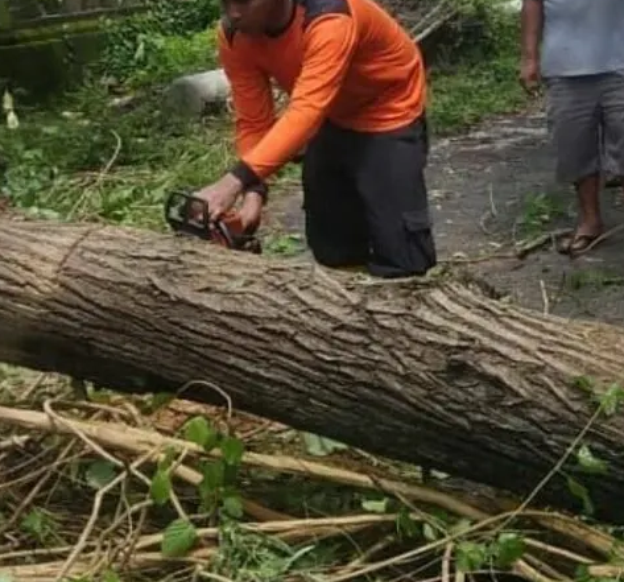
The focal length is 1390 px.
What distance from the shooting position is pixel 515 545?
9.06 feet

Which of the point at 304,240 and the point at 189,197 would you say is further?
the point at 304,240

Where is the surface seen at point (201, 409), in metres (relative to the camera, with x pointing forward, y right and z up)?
(3.64, -0.28, -0.31)

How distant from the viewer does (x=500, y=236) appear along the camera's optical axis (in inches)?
266

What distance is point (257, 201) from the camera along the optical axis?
3.89 metres

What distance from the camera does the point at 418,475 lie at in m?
3.37

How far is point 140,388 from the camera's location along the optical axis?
3.44 meters

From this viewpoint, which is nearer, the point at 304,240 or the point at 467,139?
the point at 304,240

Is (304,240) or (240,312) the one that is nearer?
(240,312)

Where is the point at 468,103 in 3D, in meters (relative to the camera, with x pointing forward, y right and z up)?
(10.07, 1.14, 1.36)

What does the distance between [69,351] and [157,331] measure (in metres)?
0.28

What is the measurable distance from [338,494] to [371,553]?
1.00 ft

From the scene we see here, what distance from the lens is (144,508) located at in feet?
10.2

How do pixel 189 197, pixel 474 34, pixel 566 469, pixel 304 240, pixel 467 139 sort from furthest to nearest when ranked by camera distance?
pixel 474 34 → pixel 467 139 → pixel 304 240 → pixel 189 197 → pixel 566 469

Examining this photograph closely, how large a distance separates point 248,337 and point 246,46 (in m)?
1.35

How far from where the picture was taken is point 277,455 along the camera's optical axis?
3.34 m

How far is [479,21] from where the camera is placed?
448 inches

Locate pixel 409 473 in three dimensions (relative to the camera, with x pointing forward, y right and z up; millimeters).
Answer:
(3403, 239, -444)

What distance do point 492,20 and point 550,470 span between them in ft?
29.7

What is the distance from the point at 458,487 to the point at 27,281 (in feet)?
3.77

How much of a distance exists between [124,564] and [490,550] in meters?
0.77

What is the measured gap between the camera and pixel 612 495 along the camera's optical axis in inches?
112

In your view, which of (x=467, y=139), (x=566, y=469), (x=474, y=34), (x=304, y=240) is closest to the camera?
(x=566, y=469)
